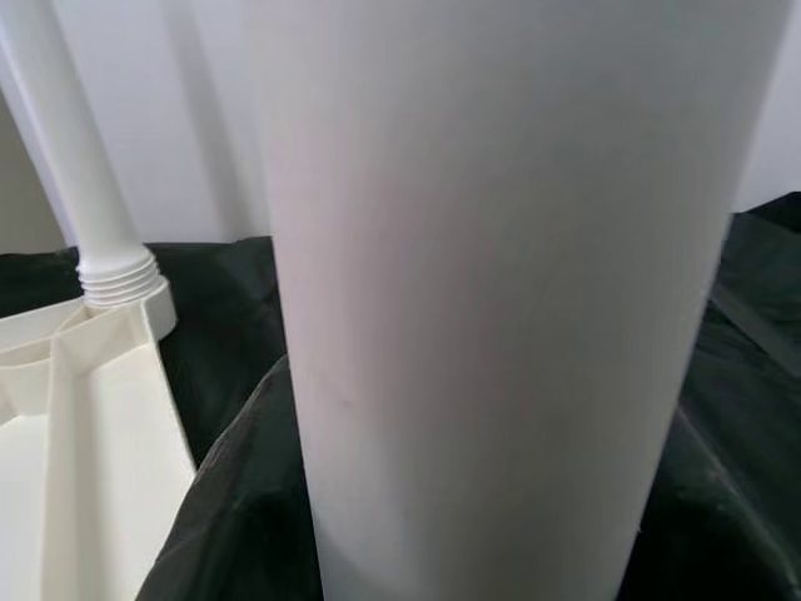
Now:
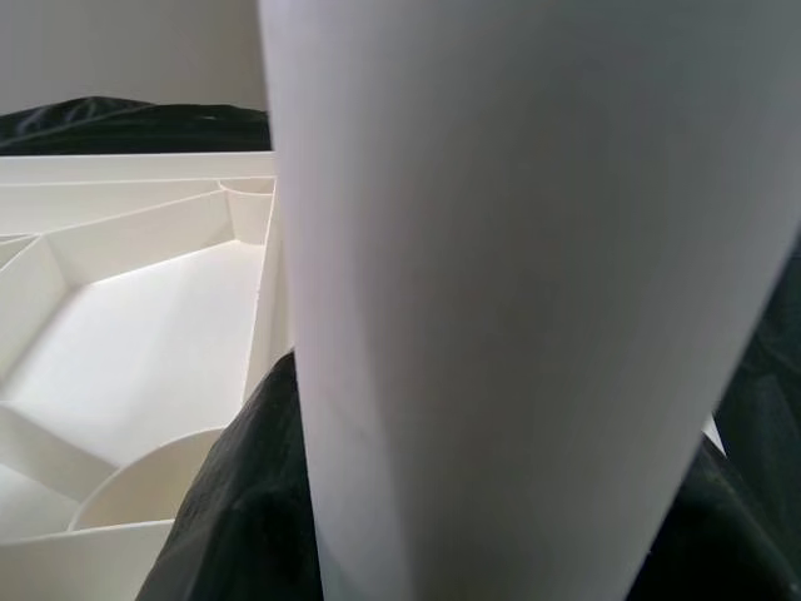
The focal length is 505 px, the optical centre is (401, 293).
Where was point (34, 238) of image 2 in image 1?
out of view
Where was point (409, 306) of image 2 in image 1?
out of view
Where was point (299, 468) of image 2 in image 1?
on the gripper
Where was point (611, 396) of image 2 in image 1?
out of view
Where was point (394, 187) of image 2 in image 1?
out of view
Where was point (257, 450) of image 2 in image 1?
on the gripper
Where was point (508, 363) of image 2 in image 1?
out of view
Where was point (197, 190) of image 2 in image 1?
out of view
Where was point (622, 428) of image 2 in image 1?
out of view
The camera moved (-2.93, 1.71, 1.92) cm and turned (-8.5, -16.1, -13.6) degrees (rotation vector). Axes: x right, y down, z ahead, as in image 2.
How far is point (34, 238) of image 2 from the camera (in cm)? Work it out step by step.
Same point in image 1: out of view, so can't triangulate
Depth by eye ≈ 26.0 cm
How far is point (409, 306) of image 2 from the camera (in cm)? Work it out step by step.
Same point in image 1: out of view, so can't triangulate
Depth by eye ≈ 4.9 cm
